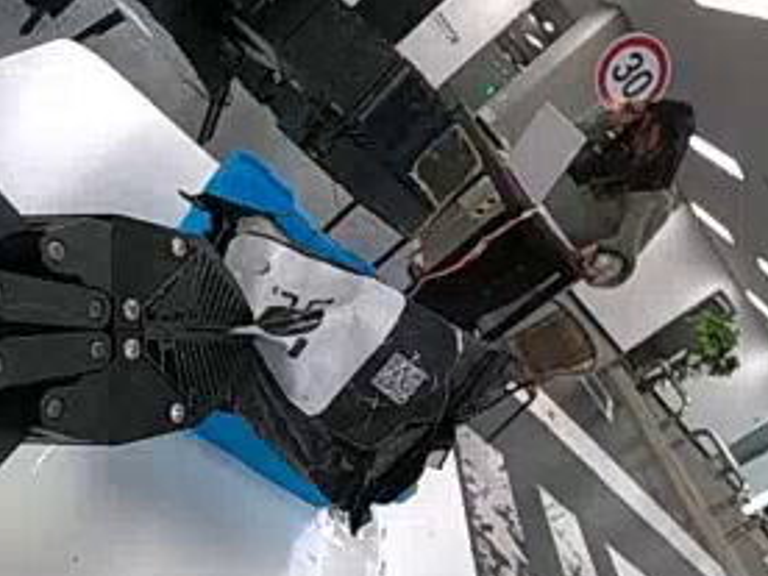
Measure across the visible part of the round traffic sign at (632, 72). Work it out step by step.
Physical size ≈ 41.6 cm
Edges: (596, 72), (669, 72)
Size in pixels = 669 - 596 = 73 px
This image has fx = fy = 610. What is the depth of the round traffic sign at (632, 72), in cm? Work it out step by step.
Depth = focal length × physical size / size in pixels = 610 × 41.6 / 73 = 347.6 cm
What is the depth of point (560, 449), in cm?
403.5
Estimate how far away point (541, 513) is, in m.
2.983
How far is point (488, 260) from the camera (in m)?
2.126
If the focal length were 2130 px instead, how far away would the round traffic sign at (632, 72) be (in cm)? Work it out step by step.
Depth = focal length × physical size / size in pixels = 2130 × 41.6 / 73 = 1213.8 cm
